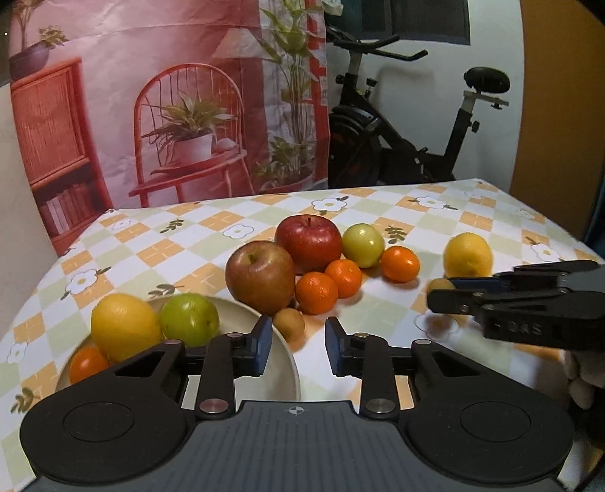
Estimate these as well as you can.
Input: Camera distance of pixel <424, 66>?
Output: The range from the camera to pixel <424, 66> is 46 in.
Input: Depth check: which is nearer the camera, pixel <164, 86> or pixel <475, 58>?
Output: Between pixel <164, 86> and pixel <475, 58>, the lens is nearest to pixel <164, 86>.
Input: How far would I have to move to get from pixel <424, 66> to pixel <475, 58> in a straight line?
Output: Measured in 3D, the distance from pixel <424, 66> to pixel <475, 58> is 12 in.
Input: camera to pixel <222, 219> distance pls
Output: Pixel <222, 219> has a depth from the camera of 18 in.
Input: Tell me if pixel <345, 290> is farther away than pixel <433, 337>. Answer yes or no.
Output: Yes.
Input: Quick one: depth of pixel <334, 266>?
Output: In camera coordinates, pixel <334, 266> has a depth of 11 in.
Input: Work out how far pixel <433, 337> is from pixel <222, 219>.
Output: The direct distance between pixel <433, 337> and pixel <222, 219> works out to 14 in.
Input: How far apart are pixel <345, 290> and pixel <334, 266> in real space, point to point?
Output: The estimated distance from pixel <334, 266> to pixel <345, 290> is 1 in.
